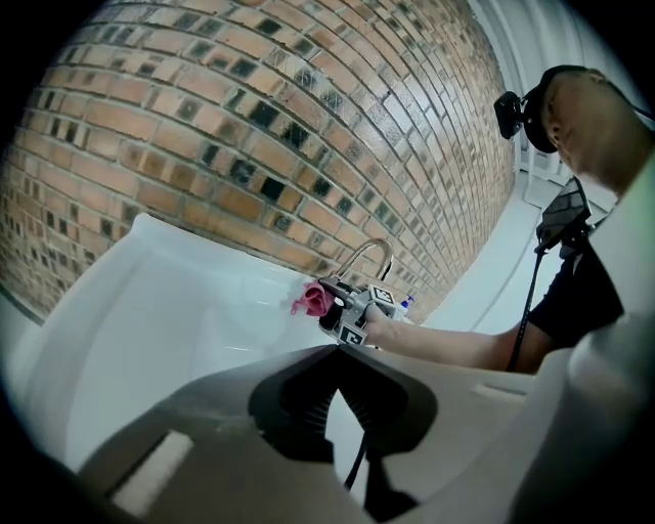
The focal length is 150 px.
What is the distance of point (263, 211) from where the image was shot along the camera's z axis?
1.087 ft

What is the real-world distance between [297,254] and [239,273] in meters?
0.161

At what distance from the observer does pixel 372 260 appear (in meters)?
0.564

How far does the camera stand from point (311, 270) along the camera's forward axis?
0.480m

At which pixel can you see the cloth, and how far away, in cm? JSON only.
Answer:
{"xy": [309, 300], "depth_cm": 35.3}

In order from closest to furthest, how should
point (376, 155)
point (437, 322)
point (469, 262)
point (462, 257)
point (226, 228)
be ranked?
1. point (226, 228)
2. point (376, 155)
3. point (462, 257)
4. point (469, 262)
5. point (437, 322)

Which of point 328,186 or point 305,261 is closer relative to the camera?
point 328,186

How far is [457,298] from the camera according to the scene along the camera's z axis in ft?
3.825

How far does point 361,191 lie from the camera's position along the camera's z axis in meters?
0.399

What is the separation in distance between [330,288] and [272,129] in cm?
36.9

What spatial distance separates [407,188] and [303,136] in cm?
36.0

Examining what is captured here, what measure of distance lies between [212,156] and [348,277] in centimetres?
52.6

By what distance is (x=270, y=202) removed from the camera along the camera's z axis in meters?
0.327

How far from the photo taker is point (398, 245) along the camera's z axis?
0.578m

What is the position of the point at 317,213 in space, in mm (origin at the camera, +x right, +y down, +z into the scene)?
(-33, -134, 387)

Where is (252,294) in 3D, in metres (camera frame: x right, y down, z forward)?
(-0.184, 0.069, 0.337)

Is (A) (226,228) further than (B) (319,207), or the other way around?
(B) (319,207)

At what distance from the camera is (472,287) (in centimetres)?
109.8
